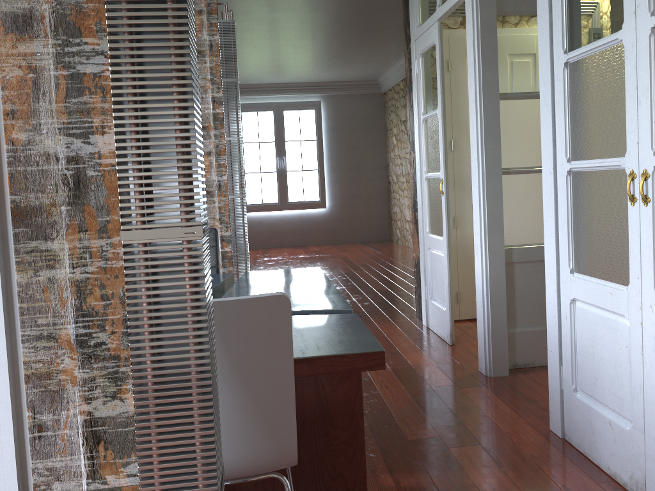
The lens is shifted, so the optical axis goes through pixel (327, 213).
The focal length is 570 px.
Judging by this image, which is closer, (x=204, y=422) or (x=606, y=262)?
(x=204, y=422)

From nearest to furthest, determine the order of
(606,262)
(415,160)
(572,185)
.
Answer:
(606,262)
(572,185)
(415,160)

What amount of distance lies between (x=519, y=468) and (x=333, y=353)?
1.11 metres

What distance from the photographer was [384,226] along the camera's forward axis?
10786 millimetres

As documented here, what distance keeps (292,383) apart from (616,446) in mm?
1459

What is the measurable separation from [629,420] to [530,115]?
1.84 meters

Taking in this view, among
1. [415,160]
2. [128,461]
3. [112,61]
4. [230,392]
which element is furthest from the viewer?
[415,160]

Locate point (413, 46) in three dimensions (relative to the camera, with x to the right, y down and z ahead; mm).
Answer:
(650, -1261, 4279)

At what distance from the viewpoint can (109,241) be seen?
819mm

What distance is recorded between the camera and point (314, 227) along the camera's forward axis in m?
10.6

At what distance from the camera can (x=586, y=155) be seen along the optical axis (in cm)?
218

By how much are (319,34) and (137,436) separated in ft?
22.1

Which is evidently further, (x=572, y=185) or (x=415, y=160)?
(x=415, y=160)

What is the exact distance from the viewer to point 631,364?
6.41 ft

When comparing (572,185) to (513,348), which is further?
(513,348)

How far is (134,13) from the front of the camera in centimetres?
79

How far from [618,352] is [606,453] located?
16.1 inches

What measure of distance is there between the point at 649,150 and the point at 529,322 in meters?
1.77

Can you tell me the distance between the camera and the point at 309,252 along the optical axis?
31.2 ft

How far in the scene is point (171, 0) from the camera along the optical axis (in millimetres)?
796

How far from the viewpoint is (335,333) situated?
6.04 ft

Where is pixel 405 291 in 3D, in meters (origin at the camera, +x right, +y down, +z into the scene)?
(0.80, 0.80, 5.82)

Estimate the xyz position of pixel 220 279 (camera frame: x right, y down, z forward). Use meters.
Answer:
(-0.58, 0.35, 3.05)
